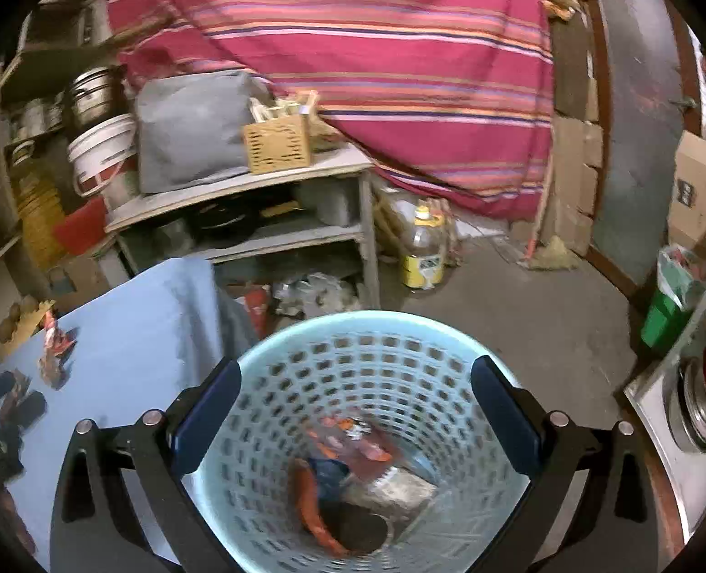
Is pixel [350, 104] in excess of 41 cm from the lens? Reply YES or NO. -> YES.
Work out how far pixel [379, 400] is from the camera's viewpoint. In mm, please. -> 327
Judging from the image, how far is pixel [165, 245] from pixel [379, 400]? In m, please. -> 0.797
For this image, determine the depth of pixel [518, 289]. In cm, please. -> 102.0
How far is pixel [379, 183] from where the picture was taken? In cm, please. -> 104.2
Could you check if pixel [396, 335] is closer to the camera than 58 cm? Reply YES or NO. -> YES.
